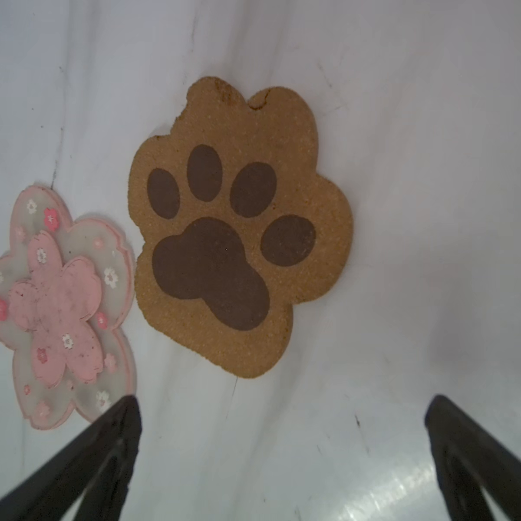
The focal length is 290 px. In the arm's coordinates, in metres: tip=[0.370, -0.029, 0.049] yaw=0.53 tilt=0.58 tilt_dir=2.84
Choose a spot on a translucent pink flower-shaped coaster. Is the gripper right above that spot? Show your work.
Translucent pink flower-shaped coaster: at (58, 288)
Where the gripper would land: (311, 364)
Offset right in the picture: about -0.173 m
Offset up in the picture: about 0.020 m
Picture right, in the arm's axes = (cos(yaw), sin(yaw)) = (cos(0.53), sin(0.53)) = (0.863, 0.506)
Picture up, in the arm's axes = (-sin(yaw), cos(yaw)) = (-0.506, 0.863)
Move = offset right * picture right + offset up * picture up = -0.173 * (0.863, 0.506) + 0.020 * (-0.506, 0.863) = (-0.159, -0.070) m
Target = tip + move = (0.370, -0.029) + (-0.159, -0.070) = (0.211, -0.099) m
Length of the move = sqrt((-0.159)^2 + (-0.070)^2) = 0.174 m
Lined up (within 0.02 m)? 0.174 >= 0.02, so no
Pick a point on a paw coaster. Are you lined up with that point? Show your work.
Paw coaster: at (237, 214)
Where the gripper would land: (311, 364)
Offset right in the picture: about -0.033 m
Offset up in the picture: about 0.062 m
Picture right, in the arm's axes = (cos(yaw), sin(yaw)) = (cos(0.53), sin(0.53)) = (0.863, 0.506)
Picture up, in the arm's axes = (-sin(yaw), cos(yaw)) = (-0.506, 0.863)
Move = offset right * picture right + offset up * picture up = -0.033 * (0.863, 0.506) + 0.062 * (-0.506, 0.863) = (-0.060, 0.037) m
Target = tip + move = (0.370, -0.029) + (-0.060, 0.037) = (0.310, 0.008) m
Length of the move = sqrt((-0.060)^2 + 0.037^2) = 0.070 m
Lined up (within 0.02 m)? 0.070 >= 0.02, so no
